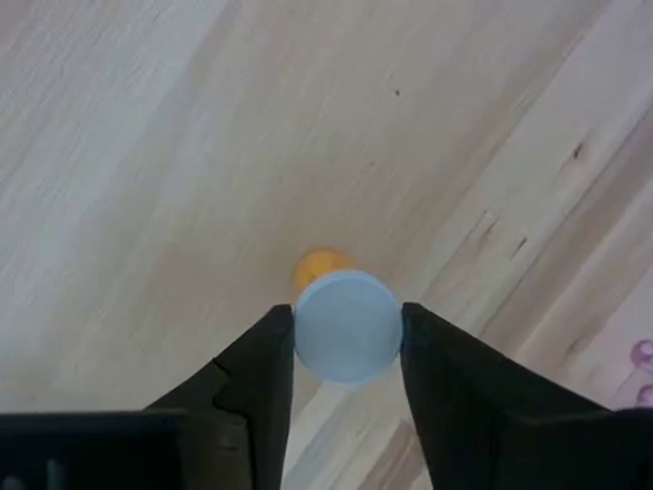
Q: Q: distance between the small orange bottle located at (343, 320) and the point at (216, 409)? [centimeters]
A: 4.8
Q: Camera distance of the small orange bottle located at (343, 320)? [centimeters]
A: 10.2
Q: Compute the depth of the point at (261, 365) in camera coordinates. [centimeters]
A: 7.2
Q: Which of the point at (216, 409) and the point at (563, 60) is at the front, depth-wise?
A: point at (216, 409)
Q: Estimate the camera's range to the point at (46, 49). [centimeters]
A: 14.2
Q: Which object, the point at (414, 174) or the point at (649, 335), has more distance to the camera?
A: point at (649, 335)
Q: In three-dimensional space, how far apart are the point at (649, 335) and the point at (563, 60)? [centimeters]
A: 21.7
